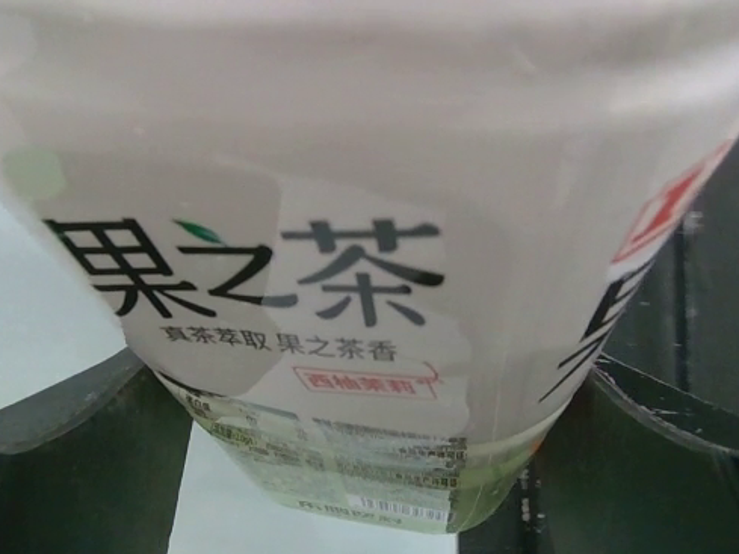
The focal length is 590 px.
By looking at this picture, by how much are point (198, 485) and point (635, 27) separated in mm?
267

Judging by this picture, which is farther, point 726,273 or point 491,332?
point 726,273

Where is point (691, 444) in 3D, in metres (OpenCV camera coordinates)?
(0.039, 0.020, 0.071)

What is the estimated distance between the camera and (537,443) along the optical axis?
0.111 meters

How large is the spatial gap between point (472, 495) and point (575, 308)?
71mm

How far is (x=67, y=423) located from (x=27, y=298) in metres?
0.225

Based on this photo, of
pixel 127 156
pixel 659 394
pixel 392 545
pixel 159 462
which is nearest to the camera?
pixel 127 156

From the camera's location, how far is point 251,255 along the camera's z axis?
66mm

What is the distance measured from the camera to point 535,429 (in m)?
0.104

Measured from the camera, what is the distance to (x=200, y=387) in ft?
0.321

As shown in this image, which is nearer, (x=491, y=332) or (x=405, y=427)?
(x=491, y=332)

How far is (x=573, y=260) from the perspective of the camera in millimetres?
64

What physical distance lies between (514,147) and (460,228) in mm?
11

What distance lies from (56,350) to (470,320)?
0.839ft

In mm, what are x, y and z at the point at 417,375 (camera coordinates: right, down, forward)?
(7, 14, 84)

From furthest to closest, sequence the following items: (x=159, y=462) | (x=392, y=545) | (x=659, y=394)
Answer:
(x=392, y=545), (x=159, y=462), (x=659, y=394)

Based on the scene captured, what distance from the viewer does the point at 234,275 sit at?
2.73 inches

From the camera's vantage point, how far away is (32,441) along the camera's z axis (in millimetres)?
74

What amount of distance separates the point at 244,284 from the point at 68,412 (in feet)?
0.122

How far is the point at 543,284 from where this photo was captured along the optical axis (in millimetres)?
67

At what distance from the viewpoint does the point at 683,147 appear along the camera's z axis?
0.052 metres

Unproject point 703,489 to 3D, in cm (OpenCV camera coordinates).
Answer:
(3.9, 2.5, 6.9)

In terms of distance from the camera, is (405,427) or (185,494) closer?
(405,427)
